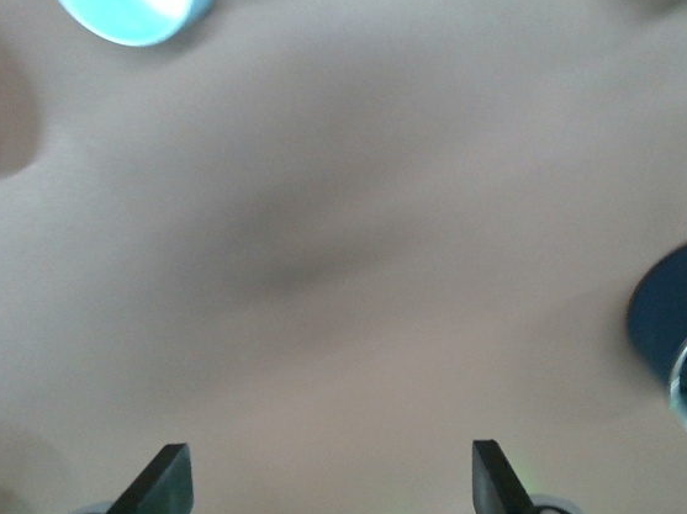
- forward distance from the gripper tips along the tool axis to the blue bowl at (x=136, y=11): 167 mm
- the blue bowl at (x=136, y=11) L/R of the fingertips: Left
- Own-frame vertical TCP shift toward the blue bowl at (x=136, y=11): Up
